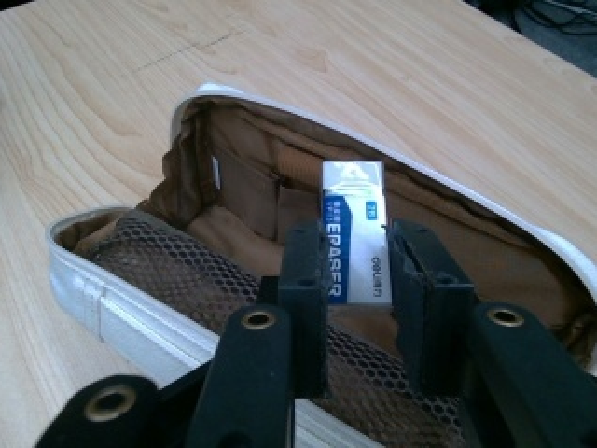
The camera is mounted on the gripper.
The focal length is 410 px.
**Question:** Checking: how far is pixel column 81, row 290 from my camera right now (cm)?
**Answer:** It's about 15.5 centimetres away.

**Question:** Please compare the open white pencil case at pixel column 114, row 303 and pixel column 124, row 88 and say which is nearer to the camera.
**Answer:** The nearer one is the open white pencil case at pixel column 114, row 303.

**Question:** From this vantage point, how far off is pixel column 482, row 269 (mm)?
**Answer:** Estimated at 164 millimetres.

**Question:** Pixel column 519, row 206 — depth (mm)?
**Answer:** About 271 millimetres from the camera.

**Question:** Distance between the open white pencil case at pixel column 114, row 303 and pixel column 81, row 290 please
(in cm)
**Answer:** Estimated: 1.5 centimetres.

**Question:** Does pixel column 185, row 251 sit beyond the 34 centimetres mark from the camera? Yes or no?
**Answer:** No.

